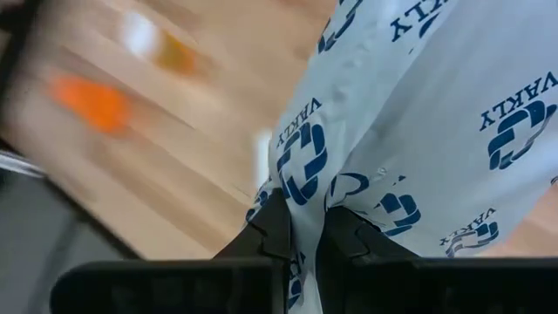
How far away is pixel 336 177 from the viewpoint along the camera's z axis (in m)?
0.084

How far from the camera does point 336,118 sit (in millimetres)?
80

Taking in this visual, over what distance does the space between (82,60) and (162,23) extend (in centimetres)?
16.2

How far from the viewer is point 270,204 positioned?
8.9 cm

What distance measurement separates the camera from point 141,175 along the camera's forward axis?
1.304 feet

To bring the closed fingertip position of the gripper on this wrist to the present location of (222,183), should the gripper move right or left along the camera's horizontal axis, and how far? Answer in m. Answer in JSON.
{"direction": "left", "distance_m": 0.079}

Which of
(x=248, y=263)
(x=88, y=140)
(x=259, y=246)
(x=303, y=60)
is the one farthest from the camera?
(x=88, y=140)

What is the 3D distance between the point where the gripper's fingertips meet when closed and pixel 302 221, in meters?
0.026

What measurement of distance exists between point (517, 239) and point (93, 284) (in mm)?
342

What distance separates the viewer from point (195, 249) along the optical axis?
1.192 feet

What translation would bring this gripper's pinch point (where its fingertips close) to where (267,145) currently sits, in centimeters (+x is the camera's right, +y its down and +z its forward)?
(-2.3, -3.3, 23.1)

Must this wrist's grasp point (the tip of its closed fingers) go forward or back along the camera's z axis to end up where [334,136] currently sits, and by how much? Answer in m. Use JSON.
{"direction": "back", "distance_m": 0.030}

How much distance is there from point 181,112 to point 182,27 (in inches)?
4.71

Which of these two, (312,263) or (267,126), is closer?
(312,263)

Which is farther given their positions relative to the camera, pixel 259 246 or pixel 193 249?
pixel 193 249

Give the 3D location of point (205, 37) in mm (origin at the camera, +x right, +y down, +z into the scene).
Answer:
(-96, -160, 375)

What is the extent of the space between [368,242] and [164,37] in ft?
1.387

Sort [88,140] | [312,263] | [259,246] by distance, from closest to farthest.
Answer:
1. [259,246]
2. [312,263]
3. [88,140]

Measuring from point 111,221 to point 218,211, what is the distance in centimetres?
17.9

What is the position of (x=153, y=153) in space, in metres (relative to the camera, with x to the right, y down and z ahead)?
(-0.173, -0.006, 0.393)

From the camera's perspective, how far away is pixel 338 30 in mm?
84

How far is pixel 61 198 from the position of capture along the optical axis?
447 millimetres

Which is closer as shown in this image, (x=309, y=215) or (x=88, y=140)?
(x=309, y=215)

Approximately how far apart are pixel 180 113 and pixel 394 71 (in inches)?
13.71

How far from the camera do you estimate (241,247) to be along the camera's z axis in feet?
0.207

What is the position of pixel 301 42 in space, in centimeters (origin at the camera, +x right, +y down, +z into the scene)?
(2.8, -13.5, 33.2)

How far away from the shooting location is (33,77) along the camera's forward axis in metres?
0.483
